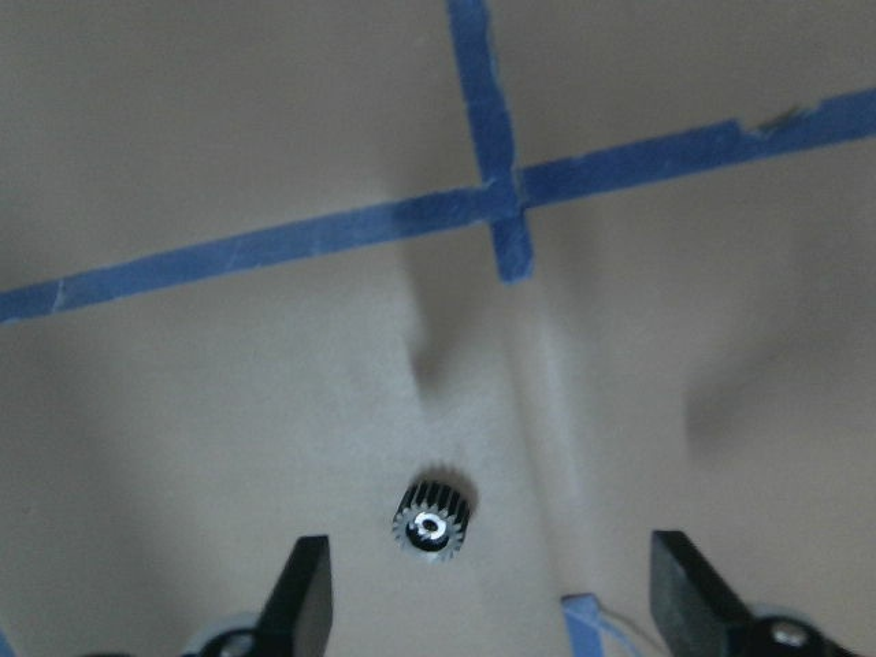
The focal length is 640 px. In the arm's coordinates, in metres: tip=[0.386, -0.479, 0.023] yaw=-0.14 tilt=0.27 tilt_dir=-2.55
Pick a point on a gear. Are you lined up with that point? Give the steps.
Gear: at (434, 518)
Spot straight below the gripper: (501, 492)
Gap right in the picture ≈ -0.019 m
Gap up in the picture ≈ -0.006 m
Picture right, in the arm's axes = (cos(yaw), sin(yaw)) = (cos(-0.14), sin(-0.14)) = (0.990, -0.140)
Picture up, in the arm's axes = (-sin(yaw), cos(yaw)) = (0.140, 0.990)
Move = gap right · picture right + gap up · picture up = -0.019 · (0.990, -0.140) + (-0.006) · (0.140, 0.990) = (-0.020, -0.003) m
Goal = tip + move = (0.386, -0.479) + (-0.020, -0.003) = (0.366, -0.482) m
Length of the move = √((-0.020)² + (-0.003)²) = 0.02022 m
Lined up (within 0.02 m)? 0.02022 ≥ 0.02, so no
